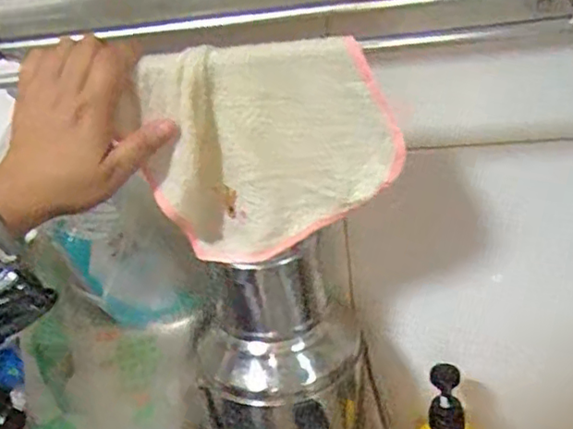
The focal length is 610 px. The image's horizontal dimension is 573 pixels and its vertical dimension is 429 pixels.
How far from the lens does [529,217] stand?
0.56 meters

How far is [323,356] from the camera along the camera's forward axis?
52.3cm

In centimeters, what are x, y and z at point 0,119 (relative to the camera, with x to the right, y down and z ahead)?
(-41.7, -13.8, 89.1)

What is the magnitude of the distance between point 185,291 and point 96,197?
14.9 cm

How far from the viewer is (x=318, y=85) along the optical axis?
0.42 m

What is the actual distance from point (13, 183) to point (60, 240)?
0.07 meters

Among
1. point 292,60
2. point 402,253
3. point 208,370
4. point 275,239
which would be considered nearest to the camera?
point 292,60

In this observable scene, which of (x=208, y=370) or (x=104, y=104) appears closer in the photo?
(x=104, y=104)

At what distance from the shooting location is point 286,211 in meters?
0.46

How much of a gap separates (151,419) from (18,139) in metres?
0.29

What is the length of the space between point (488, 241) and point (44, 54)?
1.385 ft

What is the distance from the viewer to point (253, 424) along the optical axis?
53.2 centimetres

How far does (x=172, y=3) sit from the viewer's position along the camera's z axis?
48.5cm

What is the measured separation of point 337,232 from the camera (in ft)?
1.98

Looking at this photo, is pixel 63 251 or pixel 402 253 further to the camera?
pixel 402 253

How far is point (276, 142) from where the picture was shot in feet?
1.47

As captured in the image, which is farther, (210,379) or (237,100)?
(210,379)

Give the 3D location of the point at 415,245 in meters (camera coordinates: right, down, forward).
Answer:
(0.130, 0.031, 0.617)

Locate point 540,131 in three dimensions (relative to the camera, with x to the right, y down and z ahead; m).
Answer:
(0.216, -0.070, 0.520)

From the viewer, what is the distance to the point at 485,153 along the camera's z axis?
54.4cm

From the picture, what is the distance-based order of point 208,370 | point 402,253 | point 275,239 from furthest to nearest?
point 402,253 > point 208,370 > point 275,239

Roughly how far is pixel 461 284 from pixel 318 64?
30.9 centimetres

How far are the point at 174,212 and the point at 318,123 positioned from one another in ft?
0.43
